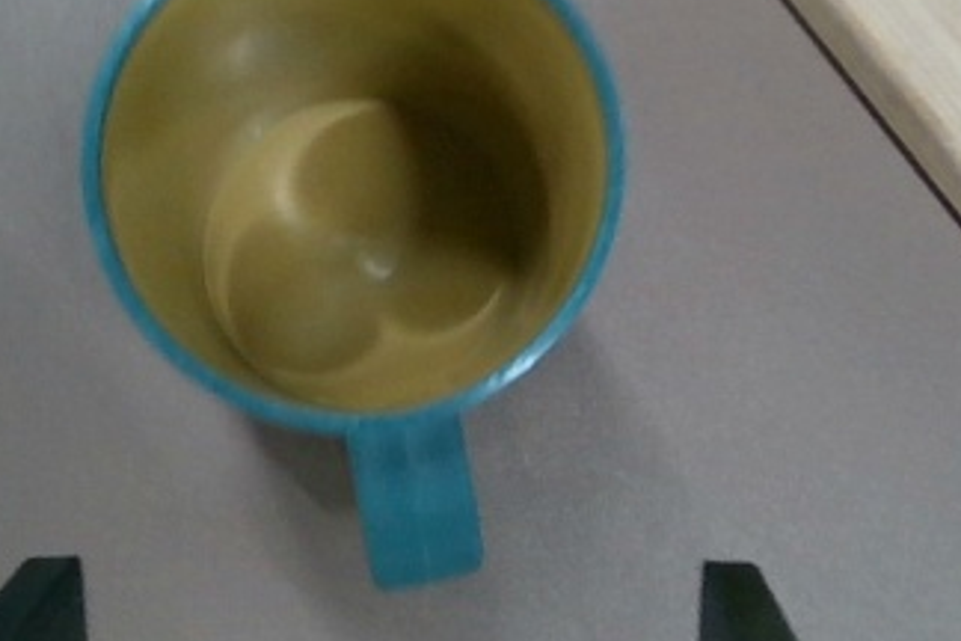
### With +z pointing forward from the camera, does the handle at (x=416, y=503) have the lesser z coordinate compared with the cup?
yes

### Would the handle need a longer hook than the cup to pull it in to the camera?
no

